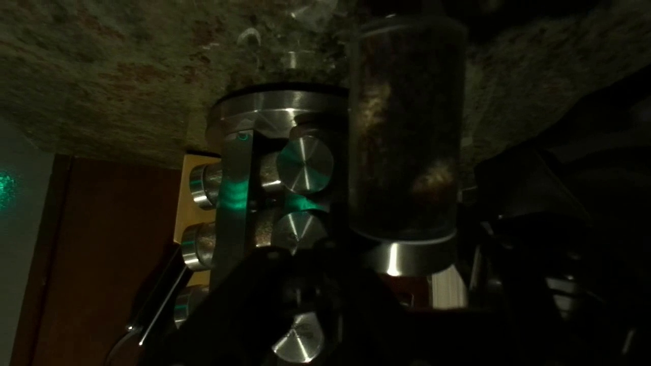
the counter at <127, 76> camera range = 29.8 cm
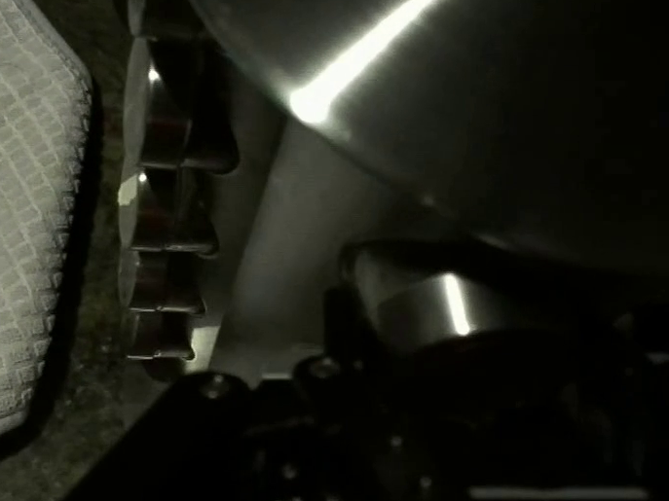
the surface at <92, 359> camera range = 42.2 cm
